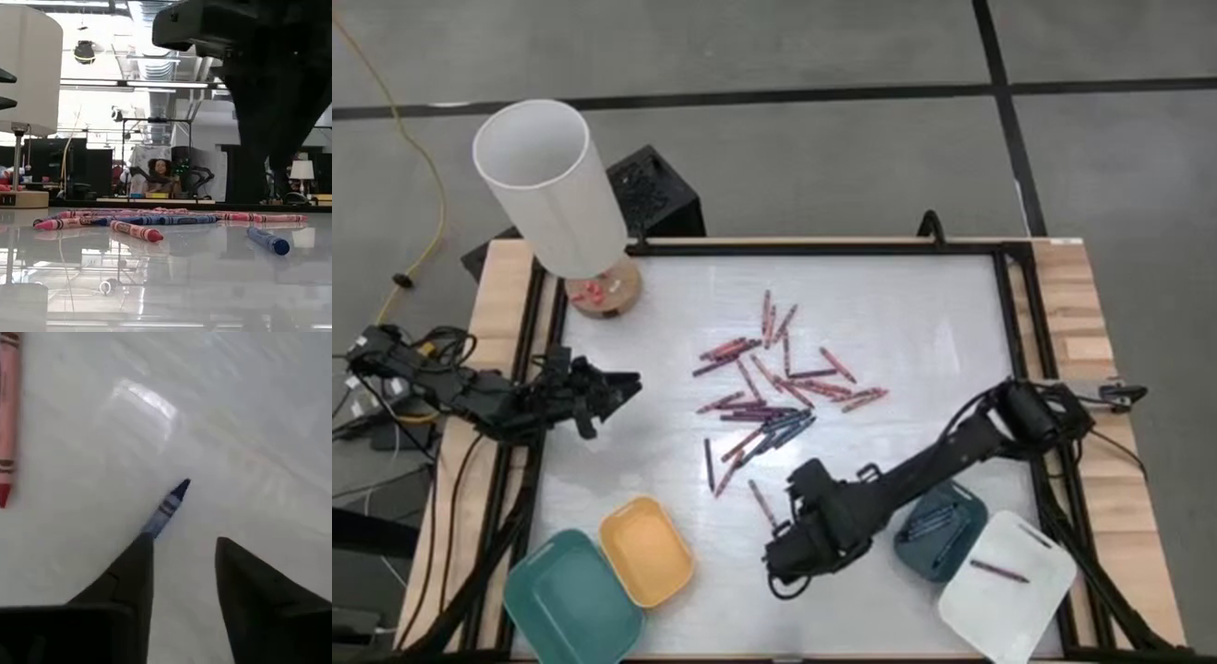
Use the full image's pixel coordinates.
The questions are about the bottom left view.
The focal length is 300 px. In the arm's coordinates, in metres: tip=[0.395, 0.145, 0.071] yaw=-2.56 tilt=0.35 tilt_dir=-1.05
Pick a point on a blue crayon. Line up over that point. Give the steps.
Blue crayon: pixel (166, 509)
Going straight down, the gripper lands at: (175, 533)
Gap right in the picture ~ -0.004 m
Gap up in the picture ~ 0.014 m
Picture right, in the arm's axes = (cos(yaw), sin(yaw)) = (cos(-2.56), sin(-2.56)) = (-0.836, -0.549)
Picture up, in the arm's axes = (-sin(yaw), cos(yaw)) = (0.549, -0.836)
Move = gap right * picture right + gap up * picture up = -0.004 * (-0.836, -0.549) + 0.014 * (0.549, -0.836) = (0.011, -0.010) m
Target = tip + move = (0.395, 0.145) + (0.011, -0.010) = (0.406, 0.135) m
Distance to move = sqrt(0.011**2 + (-0.010)**2) = 0.015 m
Lined up already (within 0.02 m)? 0.015 < 0.02, so yes
